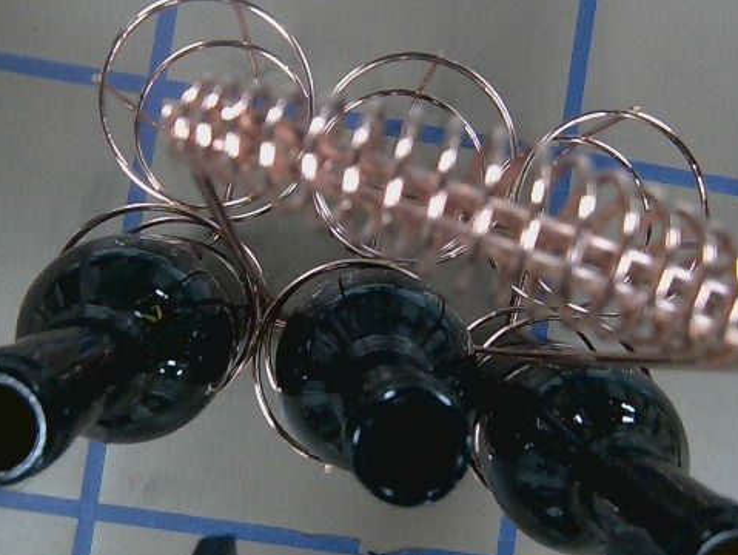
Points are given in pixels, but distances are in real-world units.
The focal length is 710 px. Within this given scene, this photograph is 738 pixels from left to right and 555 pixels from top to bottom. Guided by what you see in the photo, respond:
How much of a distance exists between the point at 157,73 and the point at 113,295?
0.188 m

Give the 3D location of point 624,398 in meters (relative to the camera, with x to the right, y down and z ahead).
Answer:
(0.086, 0.041, 0.239)

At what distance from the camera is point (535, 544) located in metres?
0.408

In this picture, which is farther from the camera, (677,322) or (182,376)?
(182,376)

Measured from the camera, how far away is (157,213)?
1.305 ft

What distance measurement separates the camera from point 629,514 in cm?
19.3

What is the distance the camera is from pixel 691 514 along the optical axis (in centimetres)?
17.1

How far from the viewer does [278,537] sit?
0.400 metres

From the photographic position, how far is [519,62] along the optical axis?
0.408 meters

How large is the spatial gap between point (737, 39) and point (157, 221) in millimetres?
349

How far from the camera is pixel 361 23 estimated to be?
403 millimetres

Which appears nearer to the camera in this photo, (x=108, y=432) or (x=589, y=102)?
(x=108, y=432)

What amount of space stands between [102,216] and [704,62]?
0.355m

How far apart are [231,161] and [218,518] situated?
34.9cm

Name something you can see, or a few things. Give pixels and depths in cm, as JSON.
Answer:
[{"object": "basket", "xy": [486, 225], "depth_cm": 9.0}]

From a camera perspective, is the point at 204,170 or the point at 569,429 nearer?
the point at 204,170

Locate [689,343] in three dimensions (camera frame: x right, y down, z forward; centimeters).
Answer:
(4.2, 0.9, 9.3)

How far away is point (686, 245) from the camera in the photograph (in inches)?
3.68
